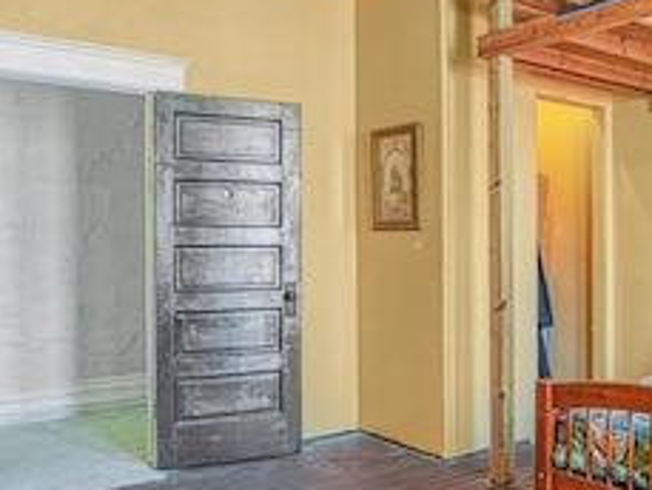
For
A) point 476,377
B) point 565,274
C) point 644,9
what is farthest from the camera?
point 565,274

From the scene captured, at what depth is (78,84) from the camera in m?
4.73

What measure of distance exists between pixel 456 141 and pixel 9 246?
11.8 ft

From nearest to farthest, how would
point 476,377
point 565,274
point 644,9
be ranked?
point 644,9
point 476,377
point 565,274

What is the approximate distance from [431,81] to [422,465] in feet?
7.31

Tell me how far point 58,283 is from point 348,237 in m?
2.49

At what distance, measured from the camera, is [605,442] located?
2613 mm

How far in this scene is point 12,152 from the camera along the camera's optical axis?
6541 millimetres

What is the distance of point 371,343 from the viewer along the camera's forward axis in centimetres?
521

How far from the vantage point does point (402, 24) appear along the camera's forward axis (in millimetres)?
4882

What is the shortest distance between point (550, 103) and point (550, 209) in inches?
32.2

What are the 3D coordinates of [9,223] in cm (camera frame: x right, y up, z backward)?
(-215, 15, -654)

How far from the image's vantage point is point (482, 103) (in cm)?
456

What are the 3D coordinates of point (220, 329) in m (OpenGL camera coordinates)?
(-0.53, -0.49, -4.81)

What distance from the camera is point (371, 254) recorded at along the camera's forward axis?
17.1ft

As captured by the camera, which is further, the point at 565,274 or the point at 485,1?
the point at 565,274

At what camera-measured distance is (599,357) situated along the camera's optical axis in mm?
5341

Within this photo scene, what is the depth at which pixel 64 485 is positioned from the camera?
15.1ft

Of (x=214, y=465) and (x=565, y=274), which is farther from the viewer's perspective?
(x=565, y=274)

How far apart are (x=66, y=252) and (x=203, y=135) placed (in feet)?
7.69

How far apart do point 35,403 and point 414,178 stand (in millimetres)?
3447

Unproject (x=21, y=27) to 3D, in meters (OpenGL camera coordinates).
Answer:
(-1.44, 1.10, -4.55)

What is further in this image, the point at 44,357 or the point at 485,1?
the point at 44,357
